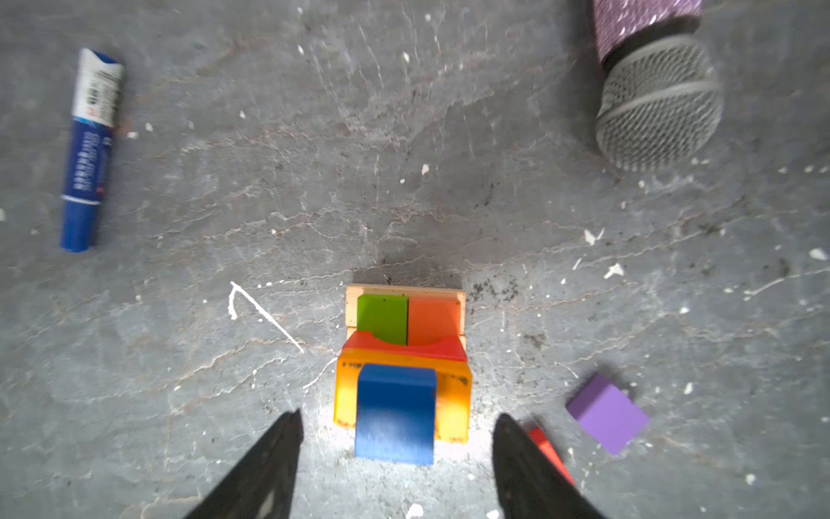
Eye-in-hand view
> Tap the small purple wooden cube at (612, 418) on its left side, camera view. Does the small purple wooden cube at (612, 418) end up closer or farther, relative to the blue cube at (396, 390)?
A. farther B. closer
A
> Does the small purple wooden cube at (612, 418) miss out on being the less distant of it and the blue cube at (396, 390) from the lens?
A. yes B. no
A
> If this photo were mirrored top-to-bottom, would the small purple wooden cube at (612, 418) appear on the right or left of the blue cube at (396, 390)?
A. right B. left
A
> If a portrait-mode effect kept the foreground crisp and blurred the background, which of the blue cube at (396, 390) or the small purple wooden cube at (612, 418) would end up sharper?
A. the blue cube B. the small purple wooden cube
A
